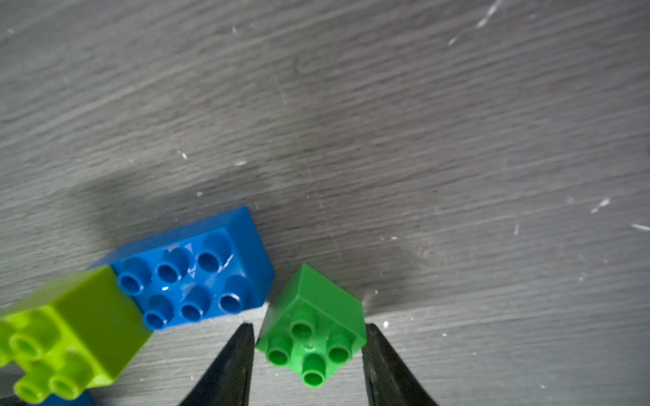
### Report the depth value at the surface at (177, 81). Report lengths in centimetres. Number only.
7.7

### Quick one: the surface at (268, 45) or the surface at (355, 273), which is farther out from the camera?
surface at (355, 273)

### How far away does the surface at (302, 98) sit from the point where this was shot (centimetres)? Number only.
7.6

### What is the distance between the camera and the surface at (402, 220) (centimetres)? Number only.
8.6

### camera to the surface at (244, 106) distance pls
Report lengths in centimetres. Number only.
7.8

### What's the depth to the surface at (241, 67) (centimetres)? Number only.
7.4

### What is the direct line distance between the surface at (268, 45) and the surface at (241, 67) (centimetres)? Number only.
1.1

